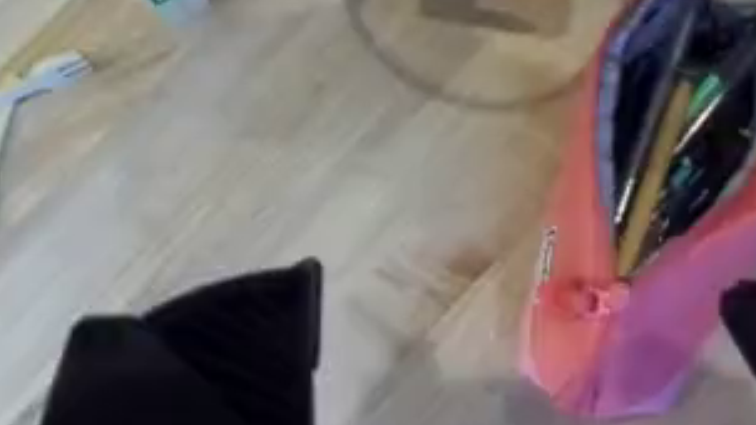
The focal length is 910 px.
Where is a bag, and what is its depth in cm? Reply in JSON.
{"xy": [697, 55], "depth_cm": 46.2}
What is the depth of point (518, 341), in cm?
47.6
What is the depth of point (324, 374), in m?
0.497
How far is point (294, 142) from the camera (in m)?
0.534
